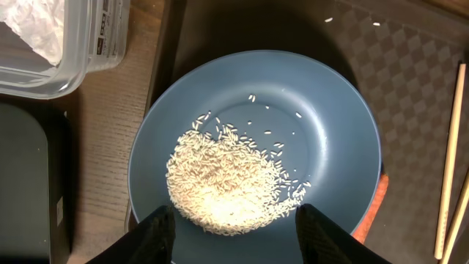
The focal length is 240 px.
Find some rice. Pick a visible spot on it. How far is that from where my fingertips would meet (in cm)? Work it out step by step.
Where the fingertips would meet: at (233, 216), depth ≈ 9.5 cm
Rice: at (222, 179), depth ≈ 22.2 cm
Ahead = object depth - fingertip depth = 22.2 - 9.5 = 12.7 cm
Right of the fingertips ≈ -1.2 cm
Down from the fingertips ≈ 1.0 cm
Straight-line distance = √(ahead² + right² + down²) = √(12.7² + (-1.2)² + 1.0²) = 12.8 cm
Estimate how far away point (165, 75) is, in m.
0.20
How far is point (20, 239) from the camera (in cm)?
18.4
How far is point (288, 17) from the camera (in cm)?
20.2
